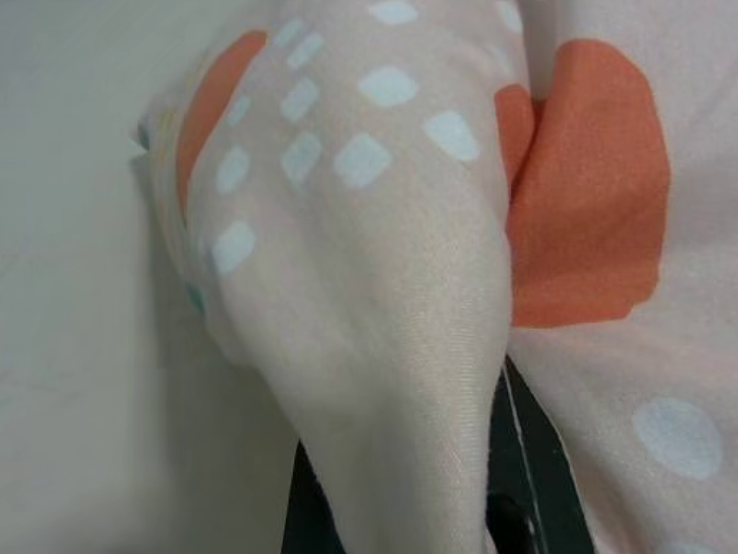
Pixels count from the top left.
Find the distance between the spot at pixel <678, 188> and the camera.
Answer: 10.1 centimeters, roughly.
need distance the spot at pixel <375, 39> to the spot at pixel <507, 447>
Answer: Approximately 6.3 centimeters.
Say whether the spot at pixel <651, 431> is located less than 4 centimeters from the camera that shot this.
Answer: No.
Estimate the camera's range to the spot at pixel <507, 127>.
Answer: 9.8 centimeters, roughly.
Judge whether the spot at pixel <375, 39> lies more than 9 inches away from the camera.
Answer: No.
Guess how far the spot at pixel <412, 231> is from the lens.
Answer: 6.8 centimeters or so.
